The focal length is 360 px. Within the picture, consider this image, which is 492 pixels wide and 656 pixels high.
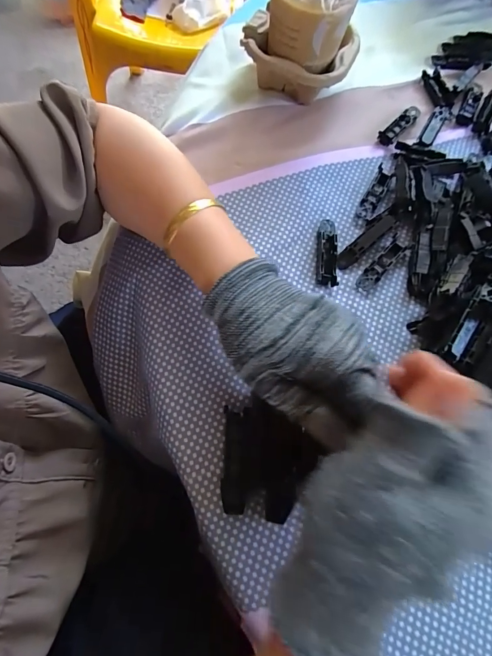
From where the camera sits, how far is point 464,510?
145mm

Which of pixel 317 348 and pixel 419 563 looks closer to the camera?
pixel 419 563

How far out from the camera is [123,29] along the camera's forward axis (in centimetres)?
102.9

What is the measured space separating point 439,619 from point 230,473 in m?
0.159

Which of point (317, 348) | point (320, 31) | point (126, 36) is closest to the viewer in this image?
point (317, 348)

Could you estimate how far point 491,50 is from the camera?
1.457ft

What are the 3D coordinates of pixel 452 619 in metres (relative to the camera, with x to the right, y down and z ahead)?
(0.131, 0.188, 0.248)

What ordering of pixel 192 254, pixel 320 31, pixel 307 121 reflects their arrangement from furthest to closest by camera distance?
pixel 307 121
pixel 320 31
pixel 192 254

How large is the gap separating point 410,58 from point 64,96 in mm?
390

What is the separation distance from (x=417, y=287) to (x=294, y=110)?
0.220 m

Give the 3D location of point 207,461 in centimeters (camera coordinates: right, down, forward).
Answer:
(-2.9, 9.5, 25.3)

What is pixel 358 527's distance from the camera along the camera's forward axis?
14.7 cm

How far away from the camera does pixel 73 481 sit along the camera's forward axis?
0.879 ft

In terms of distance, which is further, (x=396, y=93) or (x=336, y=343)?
(x=396, y=93)

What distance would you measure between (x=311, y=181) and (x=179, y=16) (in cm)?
108.5

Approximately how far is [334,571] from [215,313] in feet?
0.452

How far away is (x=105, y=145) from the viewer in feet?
0.855

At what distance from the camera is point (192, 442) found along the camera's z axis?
0.839 feet

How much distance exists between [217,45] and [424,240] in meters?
0.322

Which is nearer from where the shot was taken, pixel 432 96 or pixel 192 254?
pixel 192 254

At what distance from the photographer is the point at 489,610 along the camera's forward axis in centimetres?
25.4

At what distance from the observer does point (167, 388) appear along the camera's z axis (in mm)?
266

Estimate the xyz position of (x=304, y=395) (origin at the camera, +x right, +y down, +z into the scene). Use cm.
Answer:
(3.0, 3.6, 19.4)
